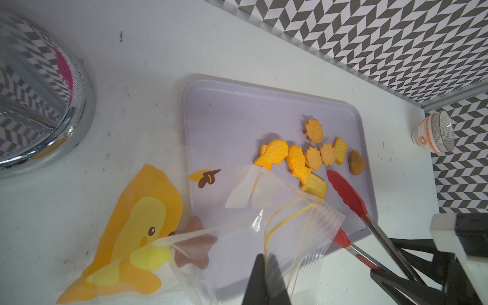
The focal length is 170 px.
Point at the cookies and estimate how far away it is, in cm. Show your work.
Location: (298, 158)
Opposite edges: (289, 148), (306, 181)
Size in the image = sqrt((306 - 289)**2 + (181 - 148)**2) = 37 px
Physical size ~ 6.3 cm
Distance = focal length * physical size / size in the image = 170 * 6.3 / 37 = 28.9 cm
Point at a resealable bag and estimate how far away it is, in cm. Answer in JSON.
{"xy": [237, 237], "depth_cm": 23.1}
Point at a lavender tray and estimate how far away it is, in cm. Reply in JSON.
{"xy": [224, 118], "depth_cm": 25.5}
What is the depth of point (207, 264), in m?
0.21
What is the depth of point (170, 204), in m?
0.20
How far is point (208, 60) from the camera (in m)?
0.26
